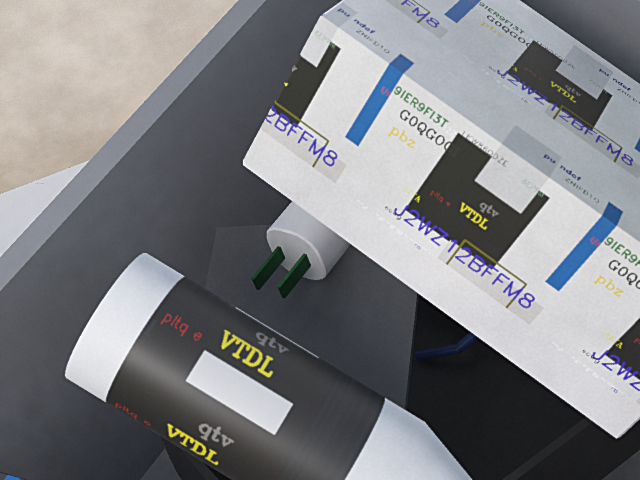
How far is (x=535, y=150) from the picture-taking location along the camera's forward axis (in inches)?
12.92

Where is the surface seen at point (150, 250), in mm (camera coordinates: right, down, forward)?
(-70, 4, 447)

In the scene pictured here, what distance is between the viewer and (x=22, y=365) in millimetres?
411

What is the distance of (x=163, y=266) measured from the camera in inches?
13.58

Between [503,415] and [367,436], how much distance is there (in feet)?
0.39

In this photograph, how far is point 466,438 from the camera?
16.72 inches

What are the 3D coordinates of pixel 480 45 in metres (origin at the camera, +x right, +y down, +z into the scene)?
(0.054, -0.065, 0.361)

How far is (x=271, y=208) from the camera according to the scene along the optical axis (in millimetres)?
512

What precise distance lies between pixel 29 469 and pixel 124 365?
0.468 ft

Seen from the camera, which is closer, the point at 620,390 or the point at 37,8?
the point at 620,390

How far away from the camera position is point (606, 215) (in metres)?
0.32

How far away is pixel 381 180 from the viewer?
0.35 meters

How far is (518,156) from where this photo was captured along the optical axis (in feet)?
1.05

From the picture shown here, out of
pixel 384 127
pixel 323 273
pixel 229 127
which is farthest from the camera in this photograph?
pixel 229 127

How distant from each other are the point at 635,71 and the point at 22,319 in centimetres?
25.8

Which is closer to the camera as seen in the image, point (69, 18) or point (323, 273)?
point (323, 273)

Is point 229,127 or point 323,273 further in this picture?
point 229,127

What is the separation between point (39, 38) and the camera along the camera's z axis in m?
0.86

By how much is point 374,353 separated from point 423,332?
8.8 cm

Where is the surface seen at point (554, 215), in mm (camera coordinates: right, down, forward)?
(71, -7, 325)

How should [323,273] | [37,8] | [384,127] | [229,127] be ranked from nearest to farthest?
[384,127], [323,273], [229,127], [37,8]

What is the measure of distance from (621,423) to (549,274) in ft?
0.19

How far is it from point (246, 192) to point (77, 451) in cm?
13.5
